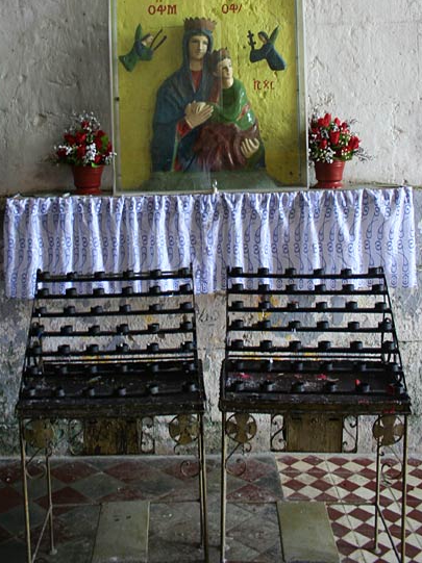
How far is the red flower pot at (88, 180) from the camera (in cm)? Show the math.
Opposite edges: (71, 169), (103, 169)
True span ~ 21.8 cm
Apparent span = 103 - 71 = 32 px
Focal length ~ 790 px
Depth = focal length * true span / apparent span = 790 * 21.8 / 32 = 538.2 cm
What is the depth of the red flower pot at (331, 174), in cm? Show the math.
Opposite edges: (314, 169), (344, 169)
True span ~ 20.1 cm
Apparent span = 344 - 314 = 30 px
Depth = focal length * true span / apparent span = 790 * 20.1 / 30 = 529.3 cm
